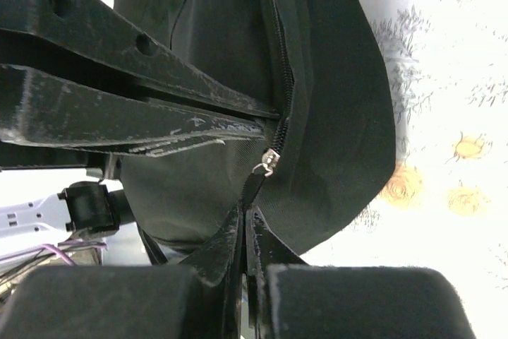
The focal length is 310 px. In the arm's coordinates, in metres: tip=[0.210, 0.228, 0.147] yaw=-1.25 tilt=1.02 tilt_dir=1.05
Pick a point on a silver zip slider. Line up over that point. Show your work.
Silver zip slider: at (269, 158)
Where the gripper would land: (297, 195)
Gap right in the picture: about 0.003 m
Gap up in the picture: about 0.024 m
Picture right, in the arm's axes = (cos(yaw), sin(yaw)) = (cos(-1.25), sin(-1.25)) = (0.315, -0.949)
Picture up, in the arm's axes = (-sin(yaw), cos(yaw)) = (0.949, 0.315)
Move = gap right * picture right + gap up * picture up = 0.003 * (0.315, -0.949) + 0.024 * (0.949, 0.315) = (0.024, 0.005) m
Goal = tip + move = (0.210, 0.228) + (0.024, 0.005) = (0.234, 0.233) m
Length of the move = sqrt(0.024^2 + 0.005^2) = 0.025 m
Lined up before moving (within 0.02 m)? 0.025 >= 0.02, so no
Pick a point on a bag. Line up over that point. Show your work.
Bag: at (234, 37)
Where the gripper would land: (297, 195)
Gap right in the picture: about -0.046 m
Gap up in the picture: about 0.093 m
Picture right, in the arm's axes = (cos(yaw), sin(yaw)) = (cos(-1.25), sin(-1.25)) = (0.315, -0.949)
Picture up, in the arm's axes = (-sin(yaw), cos(yaw)) = (0.949, 0.315)
Move = gap right * picture right + gap up * picture up = -0.046 * (0.315, -0.949) + 0.093 * (0.949, 0.315) = (0.074, 0.073) m
Goal = tip + move = (0.210, 0.228) + (0.074, 0.073) = (0.284, 0.301) m
Length of the move = sqrt(0.074^2 + 0.073^2) = 0.104 m
Lined up before moving (within 0.02 m)? 0.104 >= 0.02, so no
